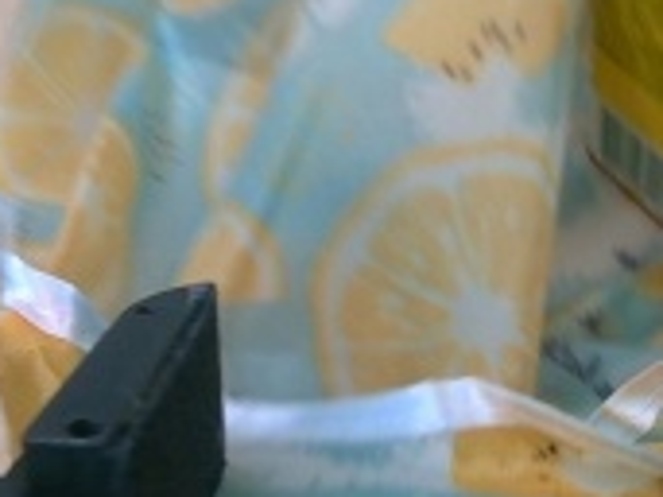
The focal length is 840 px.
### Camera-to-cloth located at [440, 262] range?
about 5.1 inches

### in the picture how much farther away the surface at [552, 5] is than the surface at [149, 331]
about 1.7 inches

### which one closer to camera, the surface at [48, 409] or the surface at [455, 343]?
the surface at [48, 409]

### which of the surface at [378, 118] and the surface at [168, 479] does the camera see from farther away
the surface at [378, 118]

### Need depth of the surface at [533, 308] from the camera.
about 5.0 inches

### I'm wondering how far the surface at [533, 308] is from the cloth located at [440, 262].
about 0.6 inches

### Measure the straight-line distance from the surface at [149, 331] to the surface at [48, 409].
about 0.6 inches

